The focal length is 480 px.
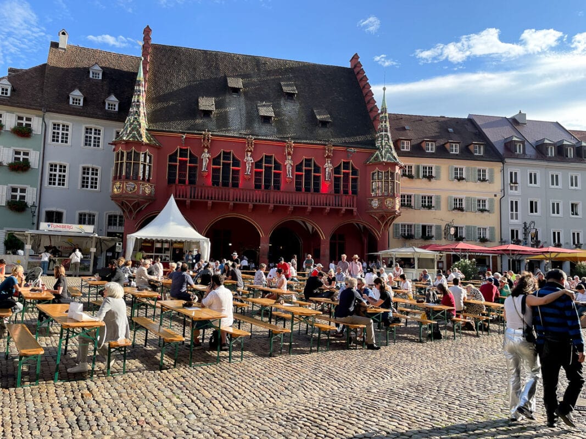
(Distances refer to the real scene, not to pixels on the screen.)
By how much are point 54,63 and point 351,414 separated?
33.3m

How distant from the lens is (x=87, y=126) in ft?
100

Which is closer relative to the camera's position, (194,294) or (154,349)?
(154,349)

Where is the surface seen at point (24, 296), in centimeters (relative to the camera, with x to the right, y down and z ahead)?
(-571, 164, 1025)

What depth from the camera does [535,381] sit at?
589 cm

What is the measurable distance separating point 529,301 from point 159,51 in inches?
1290

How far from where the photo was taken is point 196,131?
95.9ft

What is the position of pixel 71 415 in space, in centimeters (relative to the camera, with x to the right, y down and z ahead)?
(-270, 240, 589)

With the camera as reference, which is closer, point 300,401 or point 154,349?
point 300,401

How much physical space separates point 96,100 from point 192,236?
1544 centimetres

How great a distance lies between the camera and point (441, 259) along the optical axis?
117 feet

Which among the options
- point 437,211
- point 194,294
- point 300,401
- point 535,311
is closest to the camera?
point 535,311

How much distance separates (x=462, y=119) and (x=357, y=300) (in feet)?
117

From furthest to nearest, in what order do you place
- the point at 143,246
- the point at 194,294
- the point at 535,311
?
the point at 143,246 > the point at 194,294 > the point at 535,311

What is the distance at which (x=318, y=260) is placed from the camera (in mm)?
31891

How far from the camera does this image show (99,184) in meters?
30.4

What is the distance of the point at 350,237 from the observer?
3344 cm

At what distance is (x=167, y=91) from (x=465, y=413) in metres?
28.8

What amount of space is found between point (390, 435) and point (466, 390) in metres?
2.65

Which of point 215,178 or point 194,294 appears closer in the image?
point 194,294

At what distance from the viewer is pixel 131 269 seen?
18.5 metres

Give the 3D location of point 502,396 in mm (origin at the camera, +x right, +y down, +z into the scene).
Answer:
(3115, 2637, 7180)

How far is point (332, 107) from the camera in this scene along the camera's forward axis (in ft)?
111
